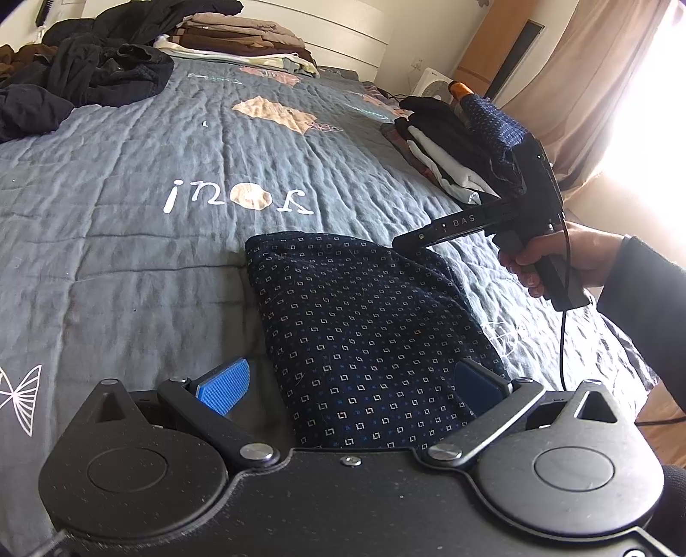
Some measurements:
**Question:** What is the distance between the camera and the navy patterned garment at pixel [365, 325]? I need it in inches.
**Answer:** around 10.1 inches

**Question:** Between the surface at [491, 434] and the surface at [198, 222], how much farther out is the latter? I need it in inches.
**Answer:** around 9.9 inches

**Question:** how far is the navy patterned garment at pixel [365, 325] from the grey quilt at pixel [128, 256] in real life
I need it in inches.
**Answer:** around 8.9 inches

